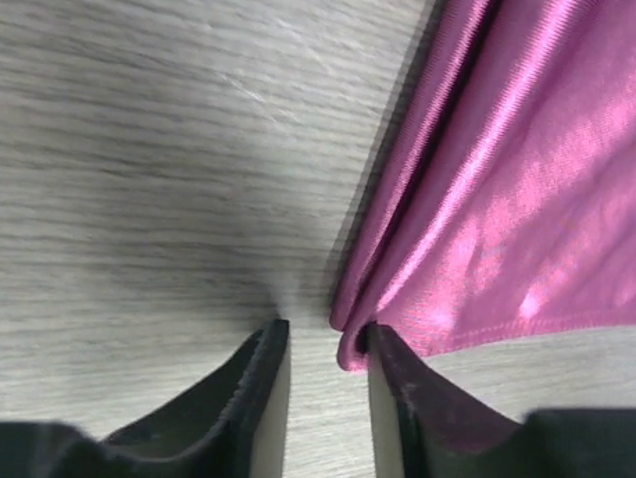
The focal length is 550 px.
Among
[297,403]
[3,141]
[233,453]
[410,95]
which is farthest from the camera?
[297,403]

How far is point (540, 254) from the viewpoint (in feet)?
0.607

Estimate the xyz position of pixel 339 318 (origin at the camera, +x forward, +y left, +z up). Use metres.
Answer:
(0.156, -0.006, -0.023)

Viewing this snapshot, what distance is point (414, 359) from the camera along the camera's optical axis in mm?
111

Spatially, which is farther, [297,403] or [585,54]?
[297,403]

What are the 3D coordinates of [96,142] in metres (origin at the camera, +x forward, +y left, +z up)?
(0.104, 0.041, 0.018)

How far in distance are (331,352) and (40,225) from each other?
0.092 metres

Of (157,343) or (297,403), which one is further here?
(297,403)

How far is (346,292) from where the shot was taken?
0.151 meters

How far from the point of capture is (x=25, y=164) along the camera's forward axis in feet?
0.330

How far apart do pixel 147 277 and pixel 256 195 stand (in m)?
0.031

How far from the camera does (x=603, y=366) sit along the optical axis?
0.270 metres

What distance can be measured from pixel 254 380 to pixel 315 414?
0.089 metres

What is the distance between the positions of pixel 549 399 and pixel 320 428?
0.452 feet

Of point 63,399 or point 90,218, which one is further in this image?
point 63,399

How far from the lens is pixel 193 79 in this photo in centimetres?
10.6

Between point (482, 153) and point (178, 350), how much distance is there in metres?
0.091

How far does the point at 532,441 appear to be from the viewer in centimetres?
3.6

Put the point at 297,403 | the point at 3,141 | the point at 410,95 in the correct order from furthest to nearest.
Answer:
the point at 297,403
the point at 410,95
the point at 3,141

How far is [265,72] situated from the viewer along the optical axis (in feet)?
0.364

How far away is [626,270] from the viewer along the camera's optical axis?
0.712 feet

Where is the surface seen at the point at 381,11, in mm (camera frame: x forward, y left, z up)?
(115, -13, 47)

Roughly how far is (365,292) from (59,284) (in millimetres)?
78
